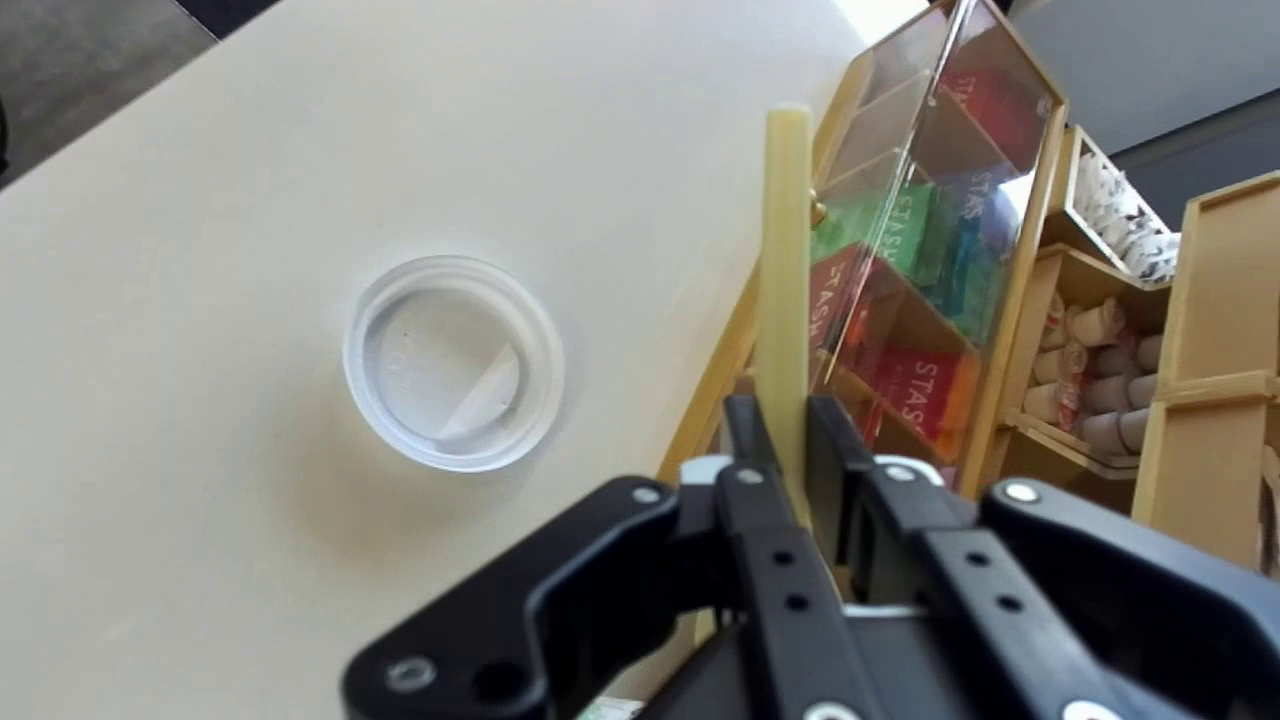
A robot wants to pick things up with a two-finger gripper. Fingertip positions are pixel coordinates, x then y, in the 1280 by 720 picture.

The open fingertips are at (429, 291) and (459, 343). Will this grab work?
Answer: No

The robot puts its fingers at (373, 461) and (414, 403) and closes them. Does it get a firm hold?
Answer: Yes

